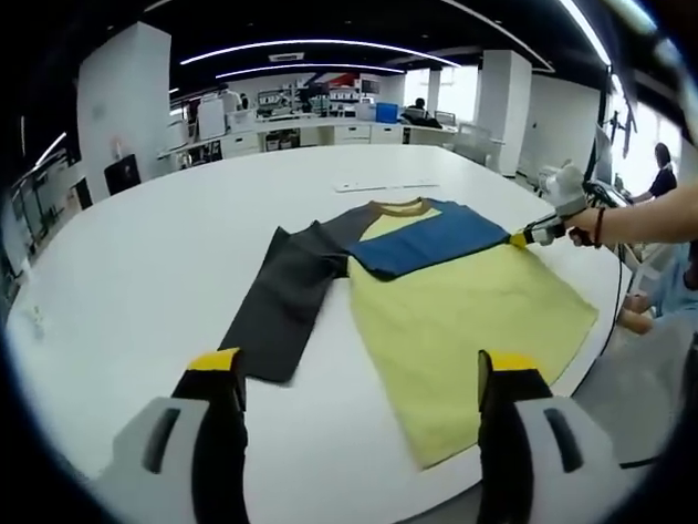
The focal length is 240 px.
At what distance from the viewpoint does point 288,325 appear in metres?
0.238

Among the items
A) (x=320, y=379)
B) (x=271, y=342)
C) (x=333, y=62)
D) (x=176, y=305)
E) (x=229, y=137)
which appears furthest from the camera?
(x=333, y=62)

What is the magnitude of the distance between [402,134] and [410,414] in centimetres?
278.8

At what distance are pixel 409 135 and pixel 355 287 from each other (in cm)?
403.2

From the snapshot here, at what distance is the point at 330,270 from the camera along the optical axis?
307 mm

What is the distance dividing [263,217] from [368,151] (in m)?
0.674

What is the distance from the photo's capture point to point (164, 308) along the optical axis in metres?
0.241

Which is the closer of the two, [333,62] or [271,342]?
[271,342]

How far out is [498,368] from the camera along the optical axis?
7.9cm

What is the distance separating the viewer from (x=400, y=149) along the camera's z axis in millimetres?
1004

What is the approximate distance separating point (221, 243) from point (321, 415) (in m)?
0.323

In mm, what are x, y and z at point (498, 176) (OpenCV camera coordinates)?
(624, -355, 789)

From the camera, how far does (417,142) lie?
133.92 inches

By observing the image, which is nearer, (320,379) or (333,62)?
(320,379)

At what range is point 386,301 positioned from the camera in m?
0.265

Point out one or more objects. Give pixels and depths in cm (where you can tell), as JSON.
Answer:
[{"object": "blue bin", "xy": [385, 112], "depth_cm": 232.2}, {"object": "large round white bench", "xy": [138, 260]}]

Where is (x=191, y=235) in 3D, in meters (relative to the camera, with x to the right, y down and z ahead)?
(-0.311, -0.050, 0.385)

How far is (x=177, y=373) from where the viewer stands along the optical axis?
0.575ft
